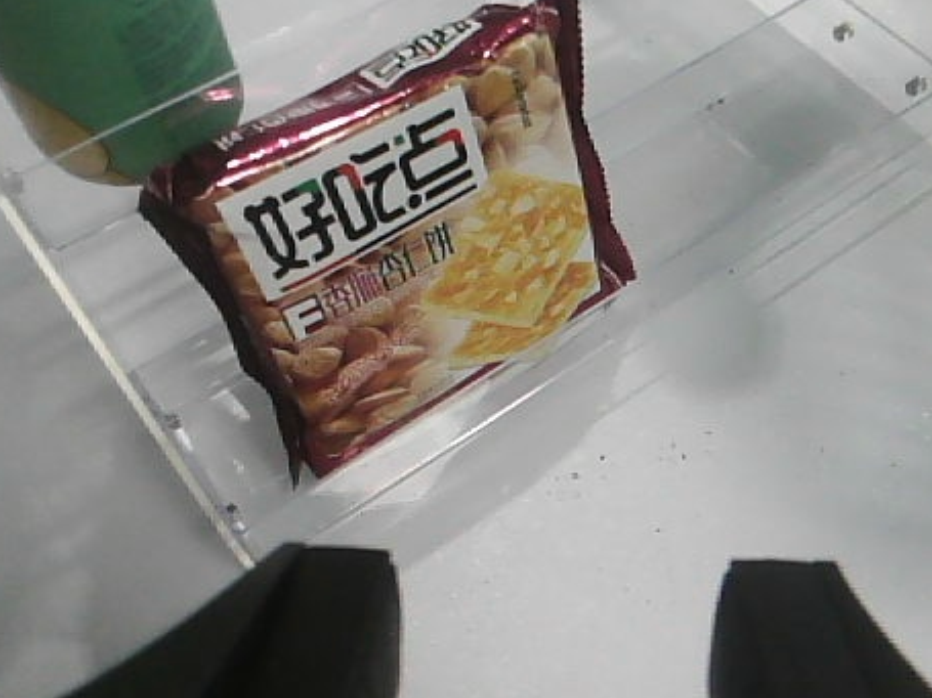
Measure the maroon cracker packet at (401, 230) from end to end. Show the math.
Real span ≈ 13.3 cm
Edge pixels: (229, 329), (585, 125)
Span in the image = √((585 − 229)² + (329 − 125)²) = 410 px
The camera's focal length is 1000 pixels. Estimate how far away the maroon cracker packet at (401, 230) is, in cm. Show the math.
Depth = focal length × real span ÷ span in the image = 1000 × 13.3 ÷ 410 = 32.4 cm
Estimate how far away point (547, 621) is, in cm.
34.2
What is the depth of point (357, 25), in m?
0.495
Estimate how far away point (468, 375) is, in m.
0.360
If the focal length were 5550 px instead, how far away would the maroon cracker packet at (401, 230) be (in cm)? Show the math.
Depth = focal length × real span ÷ span in the image = 5550 × 13.3 ÷ 410 = 180.0 cm
